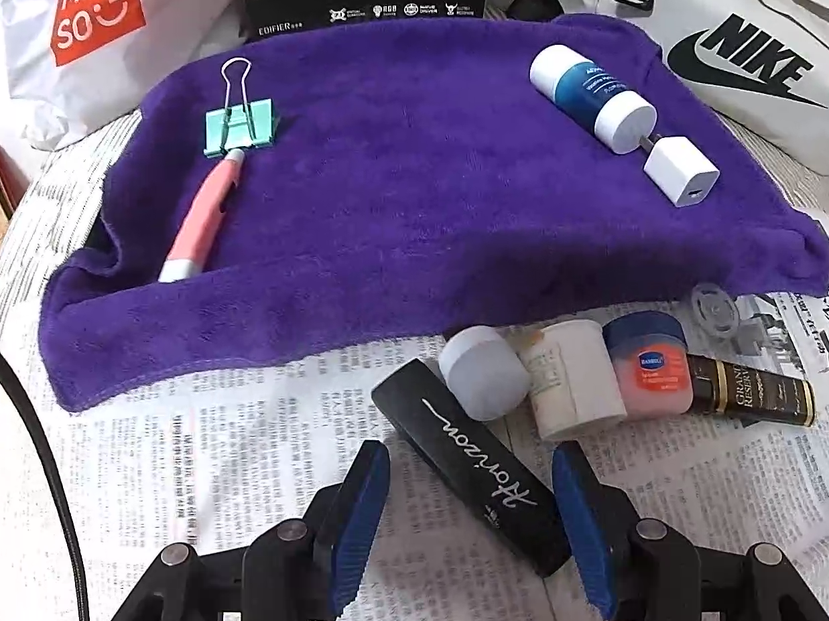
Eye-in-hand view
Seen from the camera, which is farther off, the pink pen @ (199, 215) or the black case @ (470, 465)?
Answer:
pink pen
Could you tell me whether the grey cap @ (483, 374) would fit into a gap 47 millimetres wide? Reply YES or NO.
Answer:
YES
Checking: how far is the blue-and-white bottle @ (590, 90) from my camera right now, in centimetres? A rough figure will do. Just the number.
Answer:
18
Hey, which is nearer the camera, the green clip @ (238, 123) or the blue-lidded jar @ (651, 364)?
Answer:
blue-lidded jar
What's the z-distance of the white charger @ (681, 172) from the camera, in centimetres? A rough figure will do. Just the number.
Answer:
17
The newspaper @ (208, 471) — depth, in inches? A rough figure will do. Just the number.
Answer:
5
